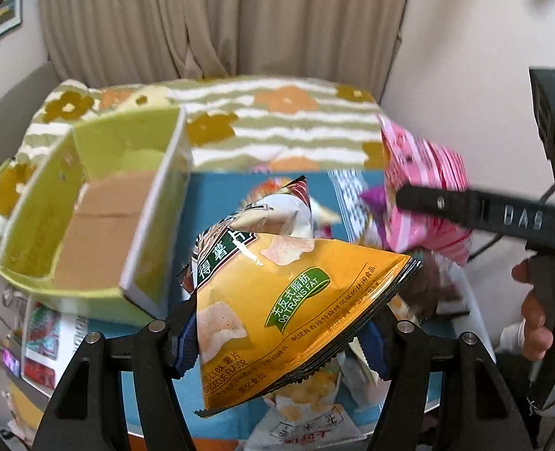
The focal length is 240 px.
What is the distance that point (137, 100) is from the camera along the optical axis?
949mm

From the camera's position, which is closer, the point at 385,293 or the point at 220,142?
the point at 385,293

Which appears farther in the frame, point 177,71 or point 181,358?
point 177,71

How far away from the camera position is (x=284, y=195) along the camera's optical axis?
0.365ft

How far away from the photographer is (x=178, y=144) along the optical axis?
0.997 feet

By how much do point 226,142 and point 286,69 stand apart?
74.8 centimetres

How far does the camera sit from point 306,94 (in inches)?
42.13

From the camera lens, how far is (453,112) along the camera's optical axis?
2.344 feet

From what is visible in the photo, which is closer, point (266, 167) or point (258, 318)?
point (258, 318)

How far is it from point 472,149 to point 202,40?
1340mm

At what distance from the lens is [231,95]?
40.33 inches

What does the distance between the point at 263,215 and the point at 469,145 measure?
0.98 m

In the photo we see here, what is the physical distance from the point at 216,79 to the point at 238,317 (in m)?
1.39

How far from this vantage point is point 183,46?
3.062 ft

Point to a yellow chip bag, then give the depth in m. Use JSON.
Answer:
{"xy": [282, 307], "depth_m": 0.082}

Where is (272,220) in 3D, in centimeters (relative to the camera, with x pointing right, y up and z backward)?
(-0.2, 0.2, -10.5)

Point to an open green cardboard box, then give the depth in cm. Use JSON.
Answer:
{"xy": [89, 230], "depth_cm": 33.2}

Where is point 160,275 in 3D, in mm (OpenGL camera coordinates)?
(-142, -60, -259)

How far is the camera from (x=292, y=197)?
11.1cm
